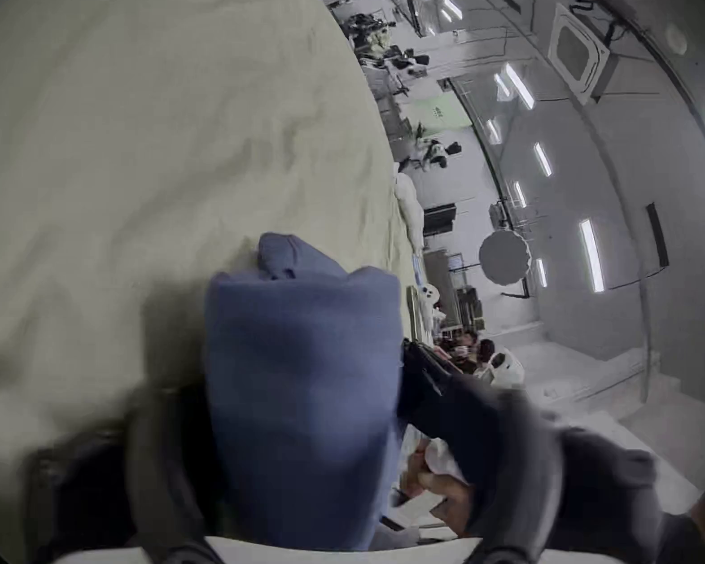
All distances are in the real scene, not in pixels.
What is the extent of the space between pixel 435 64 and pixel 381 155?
22.997ft

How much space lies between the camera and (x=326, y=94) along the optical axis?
0.865 ft

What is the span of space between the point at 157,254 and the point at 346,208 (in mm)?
217

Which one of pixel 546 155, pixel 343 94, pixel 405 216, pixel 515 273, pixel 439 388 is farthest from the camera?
pixel 546 155

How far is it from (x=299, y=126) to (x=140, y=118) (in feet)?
0.490

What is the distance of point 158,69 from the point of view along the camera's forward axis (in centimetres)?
5.8

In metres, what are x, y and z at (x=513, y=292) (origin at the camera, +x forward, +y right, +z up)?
(5.693, 4.077, -0.333)

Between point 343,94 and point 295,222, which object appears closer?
point 295,222

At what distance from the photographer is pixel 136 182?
0.194ft

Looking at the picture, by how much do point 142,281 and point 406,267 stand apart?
1.820 ft

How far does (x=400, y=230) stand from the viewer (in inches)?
23.16

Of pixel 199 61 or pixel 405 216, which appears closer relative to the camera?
pixel 199 61

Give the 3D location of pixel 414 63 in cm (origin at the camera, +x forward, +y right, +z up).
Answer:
(308.5, 108.3, 355.6)

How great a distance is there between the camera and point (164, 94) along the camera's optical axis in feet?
0.213

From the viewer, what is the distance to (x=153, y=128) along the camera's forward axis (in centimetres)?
6.3

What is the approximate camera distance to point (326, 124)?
24.5cm

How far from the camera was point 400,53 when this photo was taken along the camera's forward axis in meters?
3.233

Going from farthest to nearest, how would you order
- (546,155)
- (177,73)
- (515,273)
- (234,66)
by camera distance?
(546,155)
(515,273)
(234,66)
(177,73)

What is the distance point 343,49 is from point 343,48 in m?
0.050

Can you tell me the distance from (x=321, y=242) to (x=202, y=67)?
14.5cm

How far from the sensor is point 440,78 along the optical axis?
5.163 metres

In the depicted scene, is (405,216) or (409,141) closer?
(405,216)

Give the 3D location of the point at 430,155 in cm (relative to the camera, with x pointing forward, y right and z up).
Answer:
(354.2, 123.5, 195.1)
